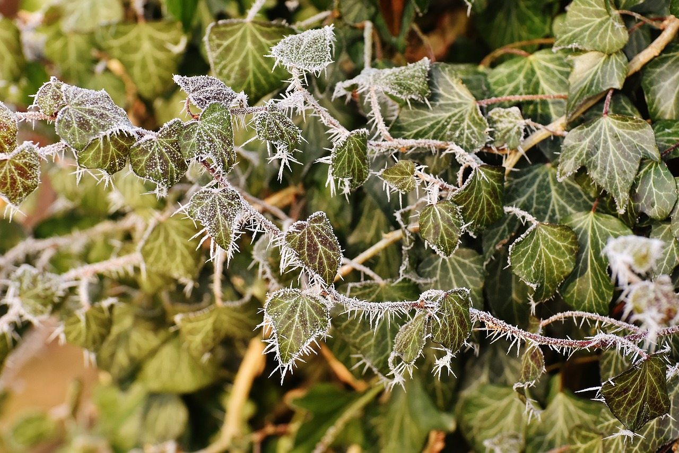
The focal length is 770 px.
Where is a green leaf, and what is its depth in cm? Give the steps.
Pixel: (610, 153)
Endpoints: (559, 159), (657, 147)
Apparent size = sqrt((657 - 559)^2 + (159 - 147)^2) = 99 px
Real size ≈ 4.1 cm
Depth = focal length * real size / apparent size = 770 * 4.1 / 99 = 31.9 cm
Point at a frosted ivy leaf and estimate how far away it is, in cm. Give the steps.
Pixel: (392, 82)
Endpoints: (334, 86), (428, 79)
Apparent size = sqrt((428 - 334)^2 + (86 - 79)^2) = 94 px
Real size ≈ 4.1 cm
Depth = focal length * real size / apparent size = 770 * 4.1 / 94 = 33.6 cm
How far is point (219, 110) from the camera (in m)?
0.292
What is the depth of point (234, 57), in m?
0.360
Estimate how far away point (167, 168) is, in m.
0.291
